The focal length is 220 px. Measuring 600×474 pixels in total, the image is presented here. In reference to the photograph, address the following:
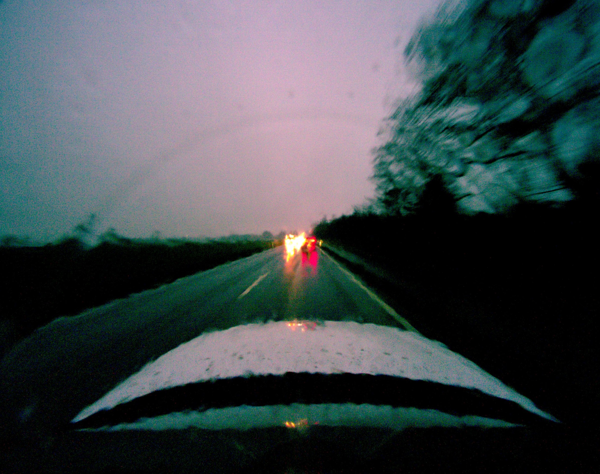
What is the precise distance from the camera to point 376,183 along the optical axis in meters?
13.2

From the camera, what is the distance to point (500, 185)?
1075 centimetres

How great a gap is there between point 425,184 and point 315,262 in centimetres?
1598

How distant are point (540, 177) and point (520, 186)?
4675mm

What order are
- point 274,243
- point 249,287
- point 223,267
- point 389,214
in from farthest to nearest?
point 274,243 → point 389,214 → point 223,267 → point 249,287

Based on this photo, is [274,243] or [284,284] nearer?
[284,284]

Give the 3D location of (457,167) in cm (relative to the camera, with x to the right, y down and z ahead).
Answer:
(536, -234, 786)

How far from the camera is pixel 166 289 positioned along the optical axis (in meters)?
7.79

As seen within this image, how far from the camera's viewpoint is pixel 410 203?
44.7ft

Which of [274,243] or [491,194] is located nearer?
[491,194]

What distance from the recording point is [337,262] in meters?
12.7

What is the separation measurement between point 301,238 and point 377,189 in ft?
40.9

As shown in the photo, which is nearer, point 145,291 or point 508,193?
point 145,291

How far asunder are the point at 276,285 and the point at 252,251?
791 inches

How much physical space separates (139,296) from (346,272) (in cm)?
724

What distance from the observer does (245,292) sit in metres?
6.27

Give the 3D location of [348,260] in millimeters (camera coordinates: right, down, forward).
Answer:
(2840, 1580, 14460)

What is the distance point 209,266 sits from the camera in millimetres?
14524

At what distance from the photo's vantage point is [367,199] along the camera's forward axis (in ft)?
114

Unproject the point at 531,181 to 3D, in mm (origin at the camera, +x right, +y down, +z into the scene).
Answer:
(10189, -2411, 10084)

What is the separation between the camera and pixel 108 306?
19.0ft

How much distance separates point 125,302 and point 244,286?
10.6ft

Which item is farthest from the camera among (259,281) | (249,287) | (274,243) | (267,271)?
(274,243)
